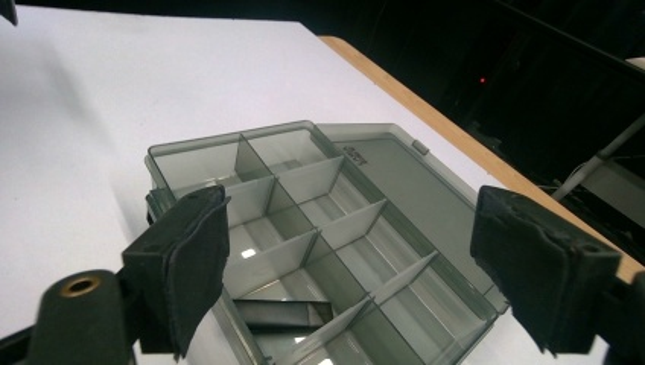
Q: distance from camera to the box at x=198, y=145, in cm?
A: The depth is 22.4 cm.
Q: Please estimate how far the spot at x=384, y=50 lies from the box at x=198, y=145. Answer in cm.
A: Estimated: 150.2 cm.
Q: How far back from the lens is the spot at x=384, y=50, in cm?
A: 155.2 cm or so.
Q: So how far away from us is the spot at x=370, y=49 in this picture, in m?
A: Its depth is about 1.532 m.
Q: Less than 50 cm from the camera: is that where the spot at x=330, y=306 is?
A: yes
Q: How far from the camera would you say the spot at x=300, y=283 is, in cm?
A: Depth: 21.3 cm.
